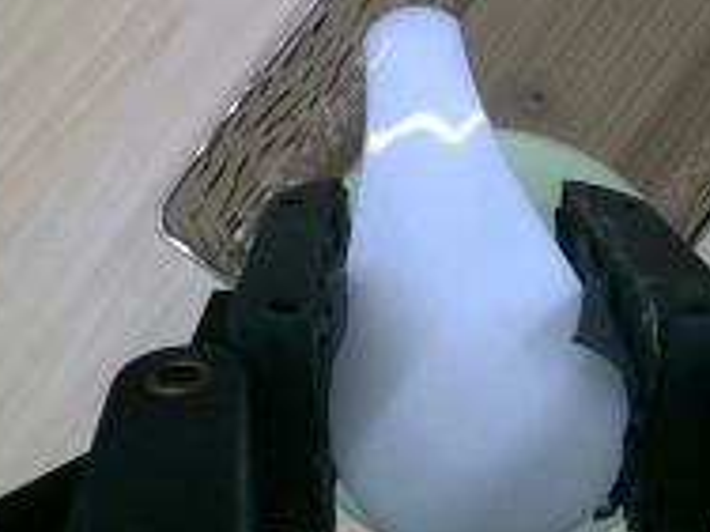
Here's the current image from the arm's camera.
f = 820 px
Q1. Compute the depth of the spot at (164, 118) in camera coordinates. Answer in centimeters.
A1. I'd say 37.2 cm.

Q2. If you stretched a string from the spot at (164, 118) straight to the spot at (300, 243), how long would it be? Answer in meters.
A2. They're about 0.299 m apart.

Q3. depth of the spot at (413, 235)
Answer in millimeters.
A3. Roughly 107 mm from the viewpoint.

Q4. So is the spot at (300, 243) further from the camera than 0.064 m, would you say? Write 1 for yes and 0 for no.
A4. 1

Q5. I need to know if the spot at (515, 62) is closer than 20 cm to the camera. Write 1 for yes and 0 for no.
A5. 0

